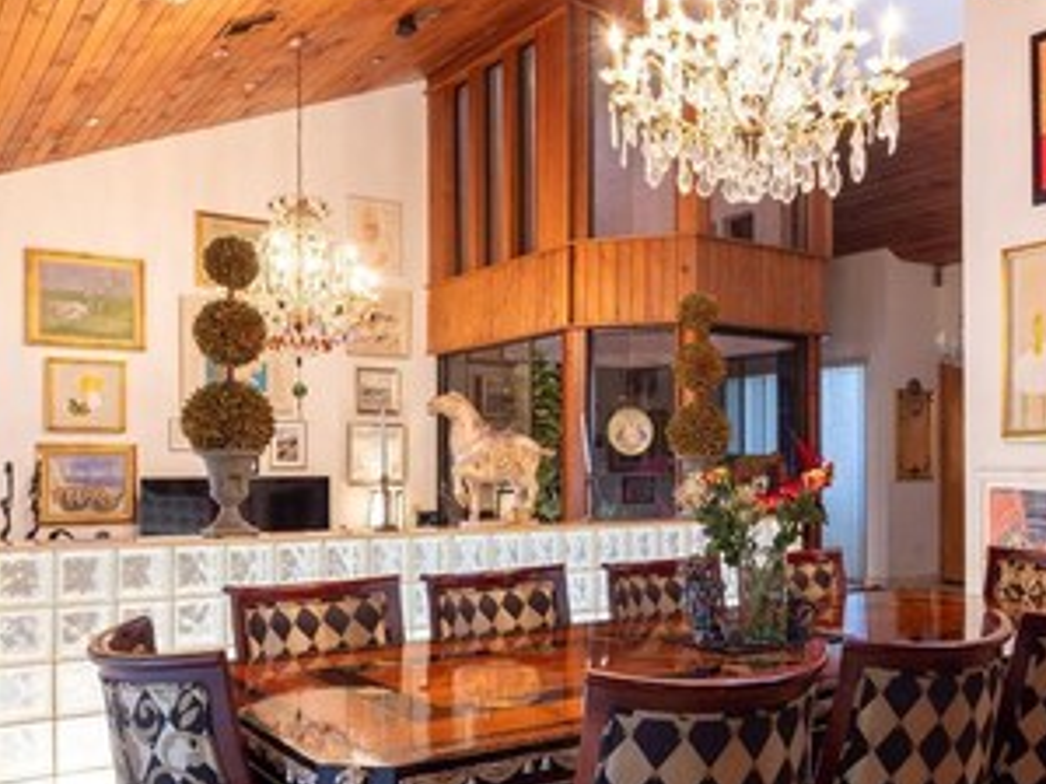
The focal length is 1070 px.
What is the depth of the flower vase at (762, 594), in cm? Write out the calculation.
Edges: (764, 552), (761, 648)
Actual span ≈ 25.6 cm
Apparent span = √((764 - 761)² + (648 - 552)²) = 96 px
Depth = focal length × actual span / apparent span = 1070 × 25.6 / 96 = 285.3 cm
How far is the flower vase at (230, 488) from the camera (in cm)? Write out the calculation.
Edges: (229, 450), (229, 537)
Actual span ≈ 31.5 cm
Apparent span = 537 - 450 = 87 px
Depth = focal length × actual span / apparent span = 1070 × 31.5 / 87 = 387.4 cm
